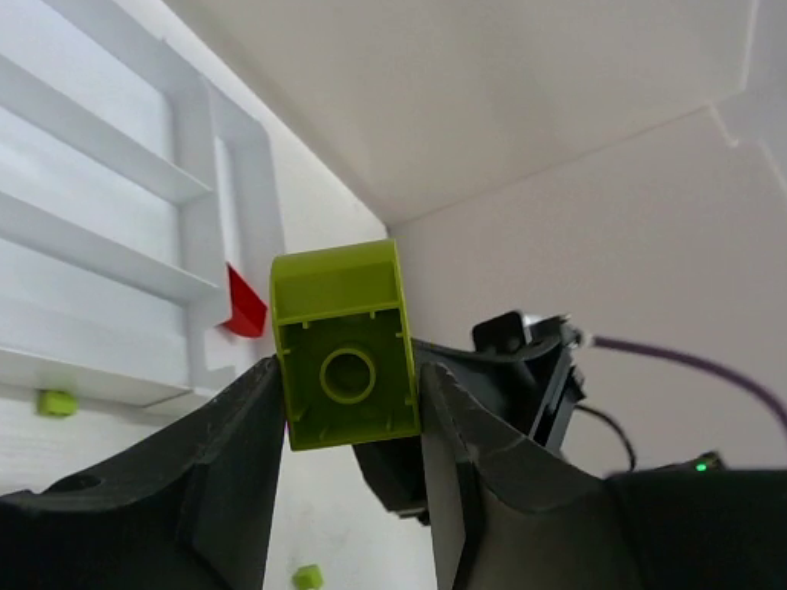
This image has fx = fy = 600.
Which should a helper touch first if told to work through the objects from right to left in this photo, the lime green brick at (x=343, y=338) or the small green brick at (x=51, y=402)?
the lime green brick

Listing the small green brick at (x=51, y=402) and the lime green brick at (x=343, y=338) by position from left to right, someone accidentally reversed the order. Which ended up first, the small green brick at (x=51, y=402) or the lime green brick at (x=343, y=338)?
the lime green brick

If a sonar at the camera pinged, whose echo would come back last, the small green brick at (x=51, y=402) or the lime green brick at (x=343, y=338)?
the small green brick

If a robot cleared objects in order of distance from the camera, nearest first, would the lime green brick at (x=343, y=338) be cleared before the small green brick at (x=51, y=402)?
yes

